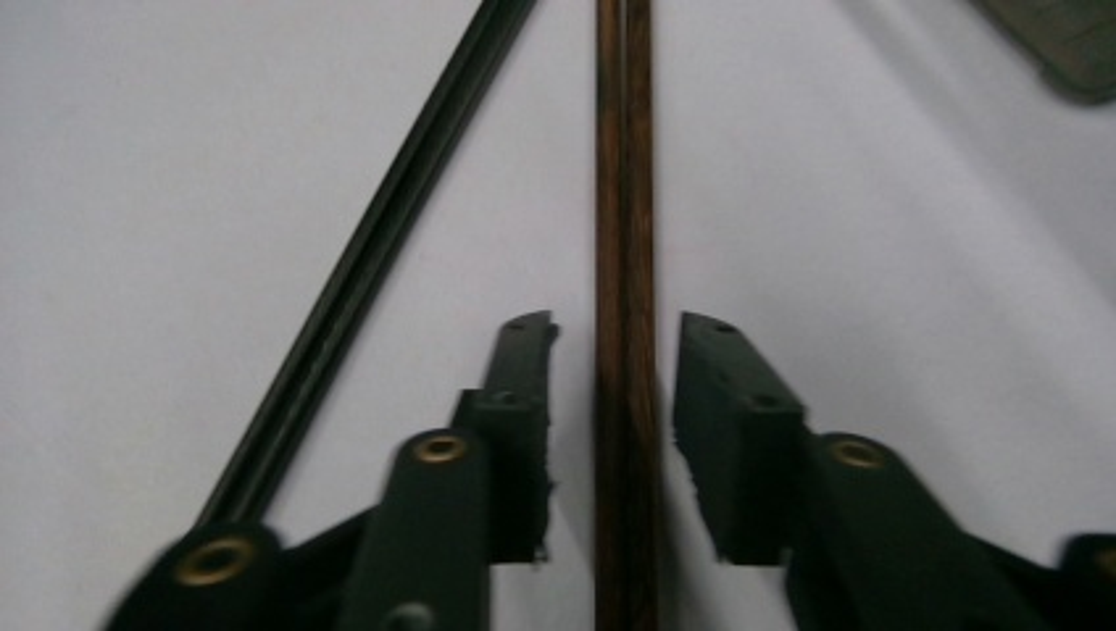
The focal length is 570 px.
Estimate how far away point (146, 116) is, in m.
0.15
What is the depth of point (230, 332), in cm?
12.8
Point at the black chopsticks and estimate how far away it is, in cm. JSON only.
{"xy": [382, 251], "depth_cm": 13.0}
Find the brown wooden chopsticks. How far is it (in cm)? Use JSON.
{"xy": [625, 198], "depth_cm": 13.5}
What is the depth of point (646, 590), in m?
0.09
